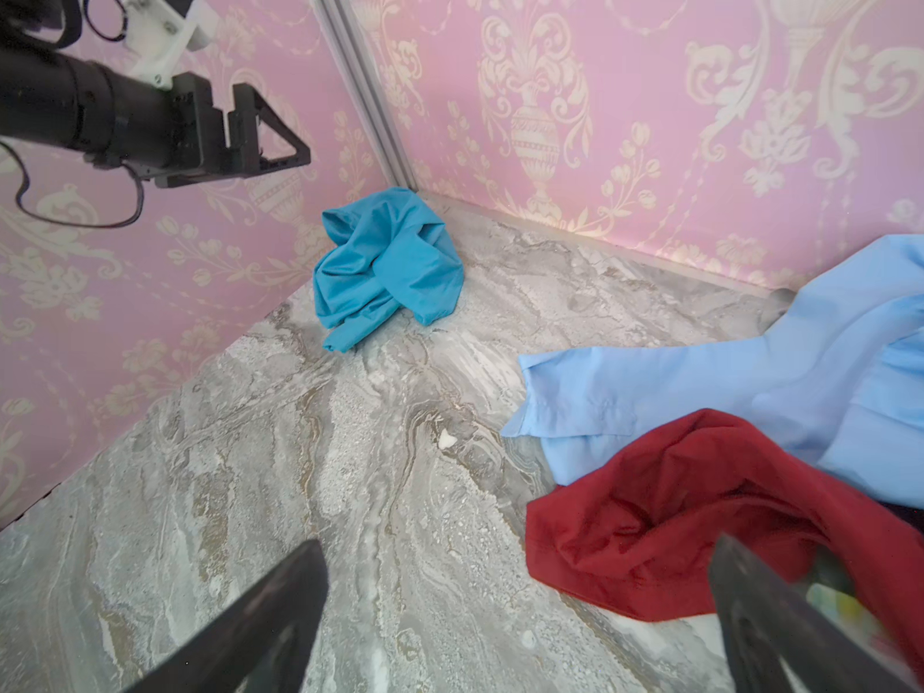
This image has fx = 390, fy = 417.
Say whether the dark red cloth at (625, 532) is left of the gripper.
nope
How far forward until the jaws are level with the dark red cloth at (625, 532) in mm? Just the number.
137
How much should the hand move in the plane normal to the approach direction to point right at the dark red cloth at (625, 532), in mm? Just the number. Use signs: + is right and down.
[86, 167]
